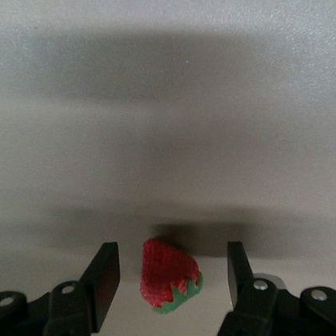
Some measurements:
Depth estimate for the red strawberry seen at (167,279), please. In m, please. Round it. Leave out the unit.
0.15
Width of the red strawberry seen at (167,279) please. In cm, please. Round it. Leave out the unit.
3
